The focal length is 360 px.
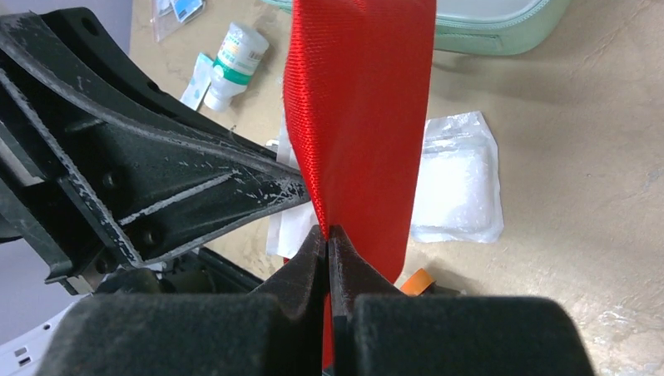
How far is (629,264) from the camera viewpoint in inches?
10.21

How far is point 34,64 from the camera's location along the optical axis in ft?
0.372

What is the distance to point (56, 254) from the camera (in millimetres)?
134

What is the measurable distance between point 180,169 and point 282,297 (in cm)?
9.3

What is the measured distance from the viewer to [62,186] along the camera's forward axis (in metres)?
0.133

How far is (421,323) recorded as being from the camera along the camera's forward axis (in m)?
0.033

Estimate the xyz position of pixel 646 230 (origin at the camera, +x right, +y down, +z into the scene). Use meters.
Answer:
(0.223, 0.030, 0.253)

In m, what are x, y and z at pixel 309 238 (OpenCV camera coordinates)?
(-0.008, 0.017, 0.124)

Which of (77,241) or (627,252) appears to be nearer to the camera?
(77,241)

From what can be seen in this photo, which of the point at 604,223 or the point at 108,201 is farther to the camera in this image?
the point at 604,223

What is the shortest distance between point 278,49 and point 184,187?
305 mm

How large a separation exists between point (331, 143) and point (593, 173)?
24.3cm

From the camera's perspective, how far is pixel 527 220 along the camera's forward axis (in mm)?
292

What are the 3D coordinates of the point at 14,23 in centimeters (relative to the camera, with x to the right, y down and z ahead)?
(-10.0, -5.2, 11.3)

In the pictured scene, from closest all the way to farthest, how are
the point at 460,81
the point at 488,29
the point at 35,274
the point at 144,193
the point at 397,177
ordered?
the point at 144,193 < the point at 397,177 < the point at 488,29 < the point at 460,81 < the point at 35,274

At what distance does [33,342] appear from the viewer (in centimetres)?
35.3

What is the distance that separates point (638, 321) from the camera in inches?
10.22

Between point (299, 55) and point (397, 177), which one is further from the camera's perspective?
point (397, 177)

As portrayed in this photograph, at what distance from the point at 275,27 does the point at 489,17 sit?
261 millimetres

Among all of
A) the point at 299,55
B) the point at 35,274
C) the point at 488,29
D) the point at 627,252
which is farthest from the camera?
the point at 35,274

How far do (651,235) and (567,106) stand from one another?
108mm

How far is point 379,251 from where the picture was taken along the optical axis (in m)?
0.189

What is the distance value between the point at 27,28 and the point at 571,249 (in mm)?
342
